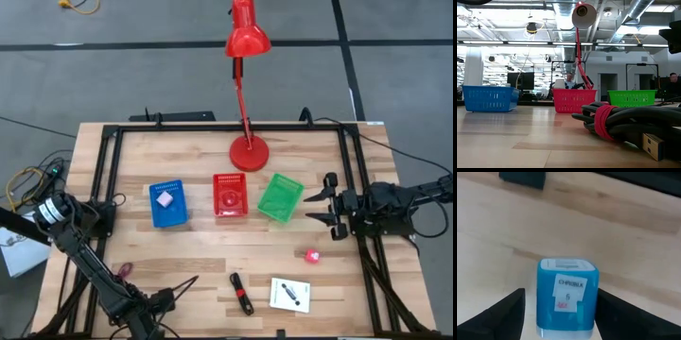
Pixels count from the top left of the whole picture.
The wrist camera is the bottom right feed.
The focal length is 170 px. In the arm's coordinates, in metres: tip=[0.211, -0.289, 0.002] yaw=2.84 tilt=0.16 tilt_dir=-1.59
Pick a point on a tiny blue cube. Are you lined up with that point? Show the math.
Tiny blue cube: pixel (567, 299)
Spot straight below the gripper: (560, 295)
Error right in the picture ≈ 0.002 m
Error up in the picture ≈ 0.006 m (measured in the arm's xy plane; from this camera angle, the point appears below the landing spot)
Picture right, in the arm's axes = (cos(yaw), sin(yaw)) = (cos(2.84), sin(2.84)) = (-0.955, 0.297)
Picture up, in the arm's axes = (-sin(yaw), cos(yaw)) = (-0.297, -0.955)
Move = error right × picture right + error up × picture up = 0.002 × (-0.955, 0.297) + 0.006 × (-0.297, -0.955) = (-0.004, -0.005) m
Target = tip + move = (0.211, -0.289) + (-0.004, -0.005) = (0.207, -0.294) m
Length of the move = √((-0.004)² + (-0.005)²) = 0.006 m
Lined up (within 0.02 m)? 0.006 < 0.02, so yes
